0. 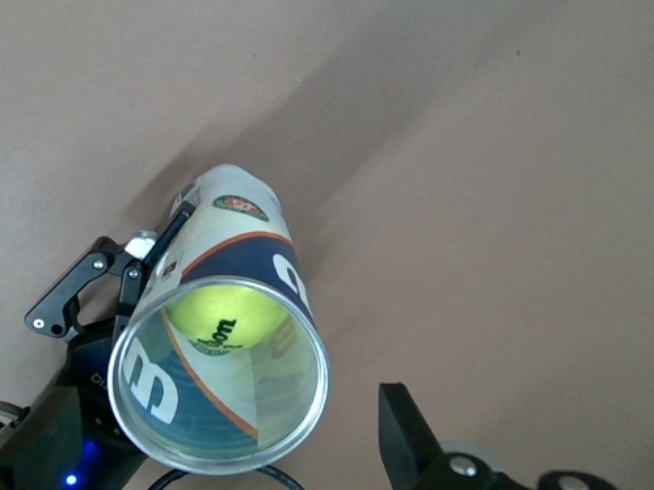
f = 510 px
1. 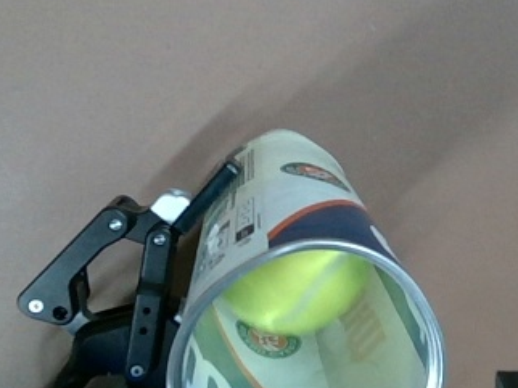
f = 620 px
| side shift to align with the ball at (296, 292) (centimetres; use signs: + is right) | -1 |
